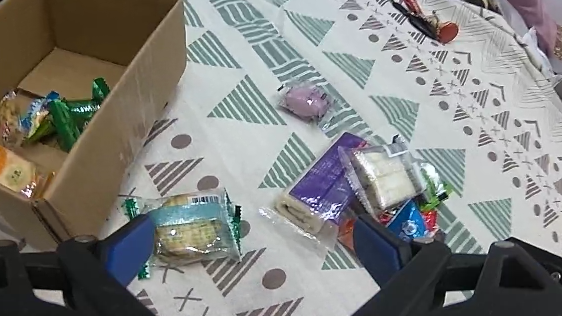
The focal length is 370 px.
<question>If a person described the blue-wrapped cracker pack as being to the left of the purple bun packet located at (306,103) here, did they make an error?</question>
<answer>No.</answer>
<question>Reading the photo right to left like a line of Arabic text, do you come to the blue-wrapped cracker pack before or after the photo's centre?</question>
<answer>After.</answer>
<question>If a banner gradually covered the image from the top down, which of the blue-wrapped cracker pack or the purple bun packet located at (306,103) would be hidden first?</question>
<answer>The purple bun packet.</answer>
